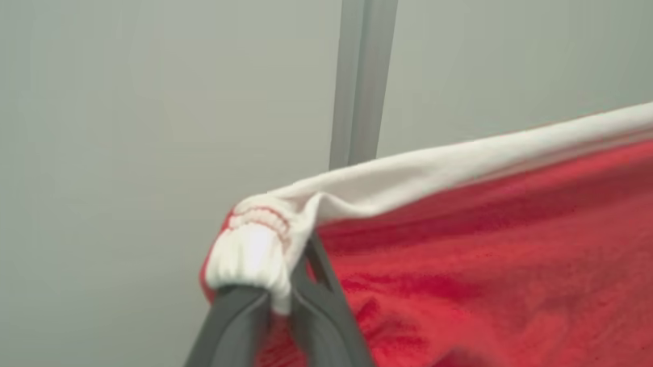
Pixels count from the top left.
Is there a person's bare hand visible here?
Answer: No, there is no hand in view.
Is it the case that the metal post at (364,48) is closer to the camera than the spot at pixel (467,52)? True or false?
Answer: true
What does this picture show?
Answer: Dark gripper jaws hold the white edge of a piece of red fabric in front of pale panels with a grey vertical strip between them.
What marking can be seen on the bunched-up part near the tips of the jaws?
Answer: There is a curved line of red stitching on the white material.
